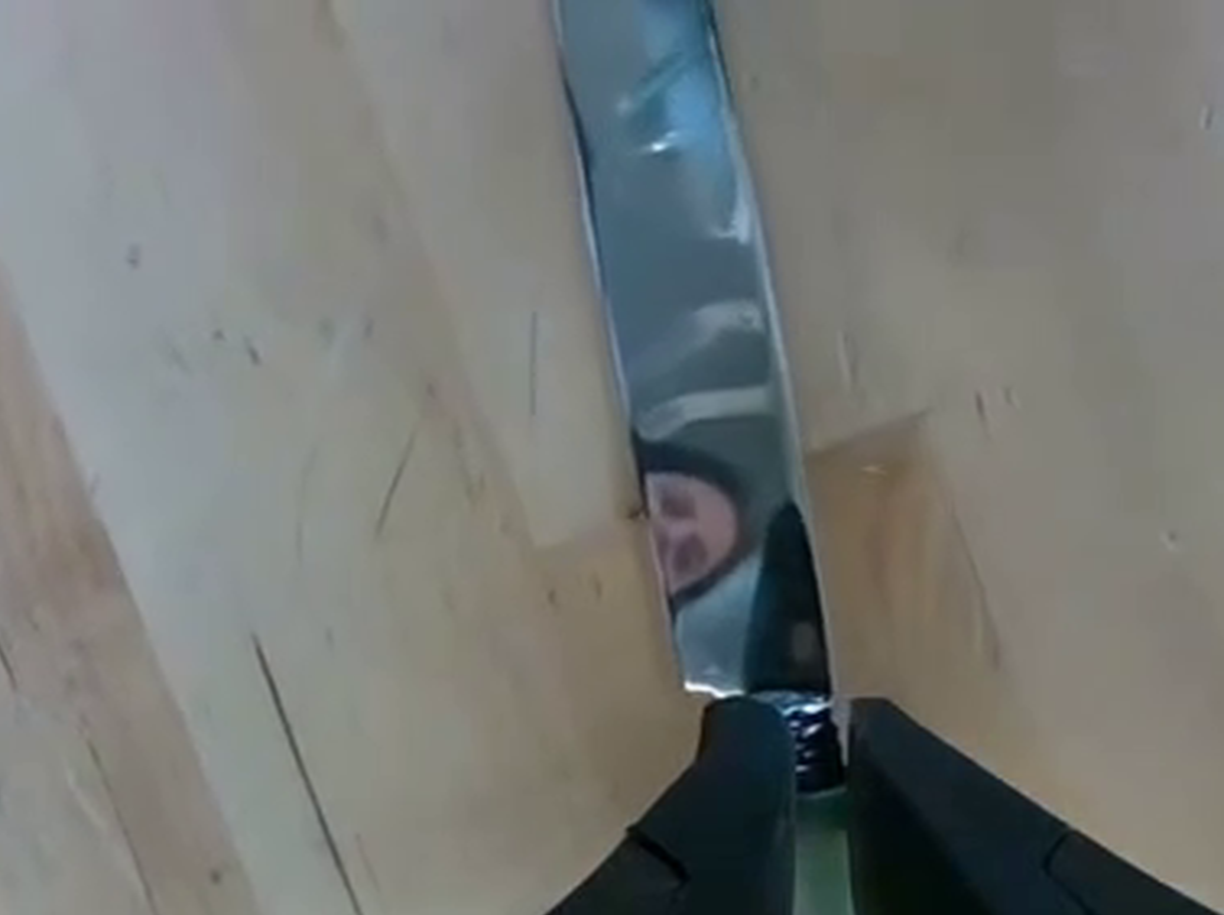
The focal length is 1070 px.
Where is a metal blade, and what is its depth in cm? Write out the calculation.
Position in the image: (660, 157)
Edge pixels: (629, 405), (786, 377)
Size in the image = √((786 - 629)² + (405 - 377)²) = 159 px
True size ≈ 1.6 cm
Depth = focal length · true size / size in the image = 1070 · 1.6 / 159 = 10.8 cm
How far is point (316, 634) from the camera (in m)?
0.114
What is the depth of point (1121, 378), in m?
0.106
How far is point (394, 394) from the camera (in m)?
0.111
